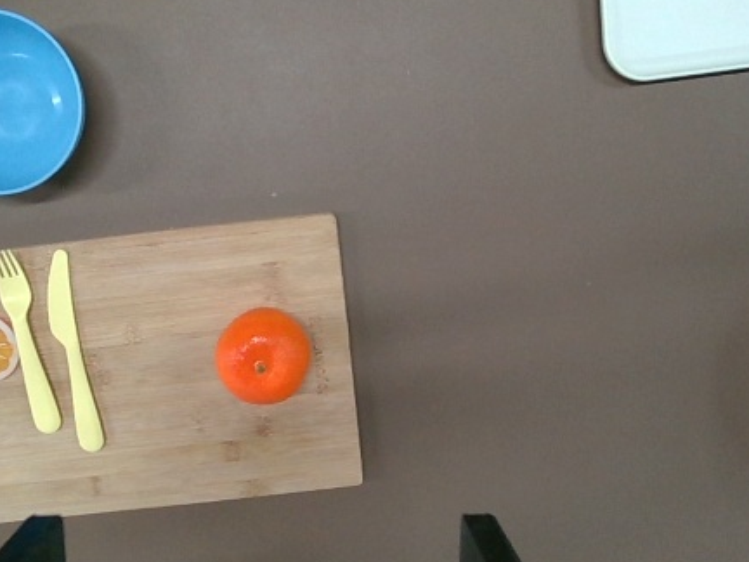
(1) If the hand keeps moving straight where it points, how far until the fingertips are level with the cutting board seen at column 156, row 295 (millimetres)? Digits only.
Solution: 397
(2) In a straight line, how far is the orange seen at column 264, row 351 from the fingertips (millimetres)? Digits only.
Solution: 339
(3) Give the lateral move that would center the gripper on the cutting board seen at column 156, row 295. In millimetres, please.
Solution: 115 left
